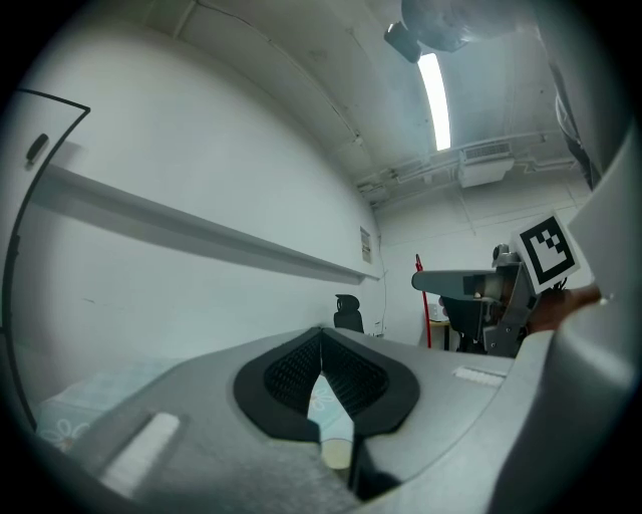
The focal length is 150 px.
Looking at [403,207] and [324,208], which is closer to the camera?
[324,208]

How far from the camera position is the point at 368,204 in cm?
306.0

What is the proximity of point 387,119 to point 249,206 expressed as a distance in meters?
2.130

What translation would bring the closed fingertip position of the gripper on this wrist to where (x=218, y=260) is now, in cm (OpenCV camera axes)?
(-65.0, -1.3, 72.6)

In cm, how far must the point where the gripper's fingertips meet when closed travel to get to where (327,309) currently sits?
162.4

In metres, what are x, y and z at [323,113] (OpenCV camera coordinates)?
(0.027, -1.679, 1.423)

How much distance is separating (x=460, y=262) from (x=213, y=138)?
3476mm

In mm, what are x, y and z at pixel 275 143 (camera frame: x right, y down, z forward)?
(-418, -1013, 1165)

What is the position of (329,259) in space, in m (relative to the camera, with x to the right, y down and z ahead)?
(0.084, 0.056, 1.523)

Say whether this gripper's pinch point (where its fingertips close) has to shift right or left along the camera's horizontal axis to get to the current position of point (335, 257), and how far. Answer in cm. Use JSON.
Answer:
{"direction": "right", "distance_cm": 14.7}

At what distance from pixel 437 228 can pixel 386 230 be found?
101.1 cm

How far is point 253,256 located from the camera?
104.4 centimetres

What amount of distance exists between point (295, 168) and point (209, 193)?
902 mm

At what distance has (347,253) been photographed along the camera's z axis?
1873mm

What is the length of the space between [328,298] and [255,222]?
1.157 meters

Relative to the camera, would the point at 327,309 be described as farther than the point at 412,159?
No

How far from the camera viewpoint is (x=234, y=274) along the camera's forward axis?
90.8 cm

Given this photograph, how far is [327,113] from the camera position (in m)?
1.423

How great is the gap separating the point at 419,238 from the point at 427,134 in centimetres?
179.3

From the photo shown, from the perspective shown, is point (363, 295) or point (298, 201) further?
point (363, 295)

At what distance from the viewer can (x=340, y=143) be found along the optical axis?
1843 millimetres

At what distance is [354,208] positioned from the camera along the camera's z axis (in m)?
2.353

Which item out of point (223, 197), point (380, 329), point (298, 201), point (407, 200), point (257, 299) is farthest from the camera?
point (407, 200)

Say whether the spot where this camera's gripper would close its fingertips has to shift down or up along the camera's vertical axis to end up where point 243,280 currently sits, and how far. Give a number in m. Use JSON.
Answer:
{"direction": "down", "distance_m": 0.127}

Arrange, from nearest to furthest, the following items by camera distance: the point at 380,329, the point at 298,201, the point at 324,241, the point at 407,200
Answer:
the point at 298,201 → the point at 324,241 → the point at 380,329 → the point at 407,200

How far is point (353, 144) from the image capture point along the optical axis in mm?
1730

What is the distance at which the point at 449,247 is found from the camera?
2199mm
